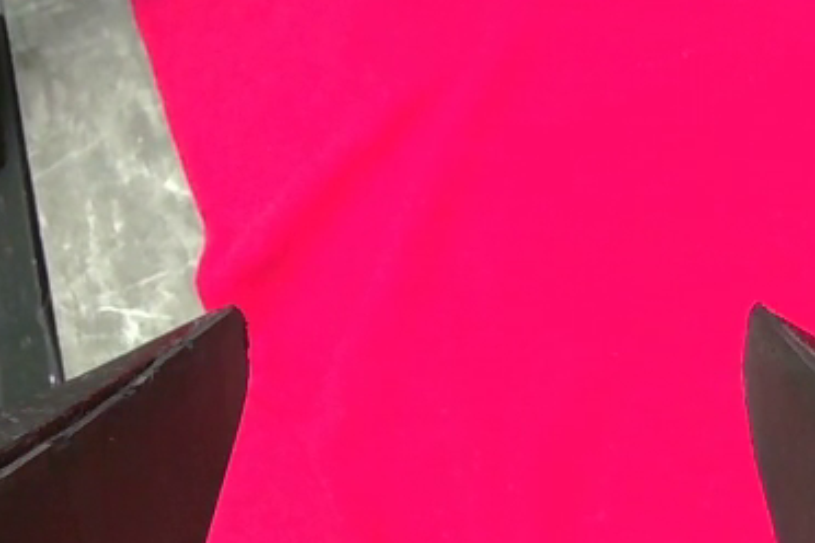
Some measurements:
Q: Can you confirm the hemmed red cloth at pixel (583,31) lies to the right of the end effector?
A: yes
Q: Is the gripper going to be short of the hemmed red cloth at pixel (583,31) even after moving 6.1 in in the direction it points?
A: yes
